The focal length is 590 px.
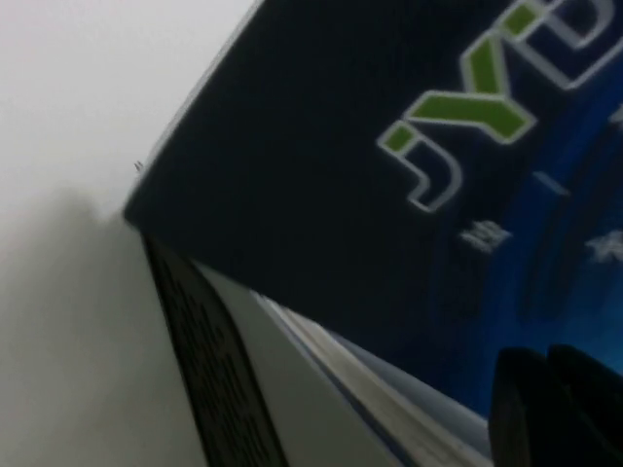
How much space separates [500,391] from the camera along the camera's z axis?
0.364 feet

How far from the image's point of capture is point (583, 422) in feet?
0.281

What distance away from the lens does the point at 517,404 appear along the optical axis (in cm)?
9.8

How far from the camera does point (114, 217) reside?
0.795 feet

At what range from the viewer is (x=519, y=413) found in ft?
0.314

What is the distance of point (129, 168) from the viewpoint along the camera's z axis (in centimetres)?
23.6
